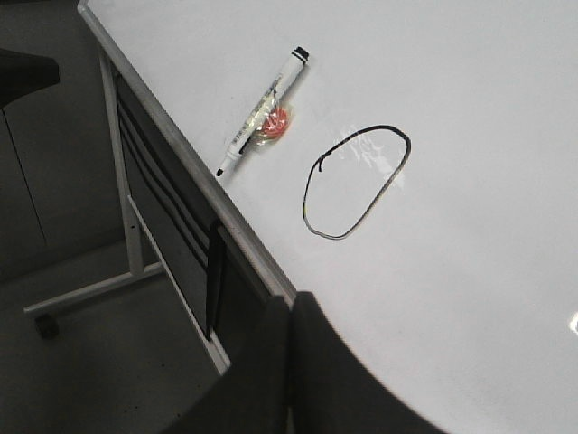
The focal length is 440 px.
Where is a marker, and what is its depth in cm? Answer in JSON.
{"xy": [295, 62], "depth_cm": 39.2}
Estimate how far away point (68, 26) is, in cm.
88.4
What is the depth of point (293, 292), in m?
0.358
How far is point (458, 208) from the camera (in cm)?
29.6
